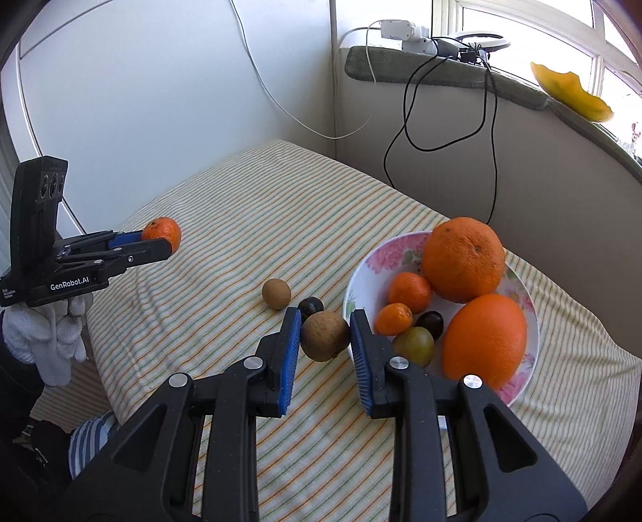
- camera range to the dark plum-like fruit at <309, 306>: 19.4 centimetres
- nearer item, the bowl at <363, 267> vs the spot at pixel <331, 281>: The bowl at <363, 267>
- viewer distance to the small brown round fruit at <325, 334>: 10.9 centimetres
- camera depth of the spot at pixel <174, 338>: 19.4 centimetres
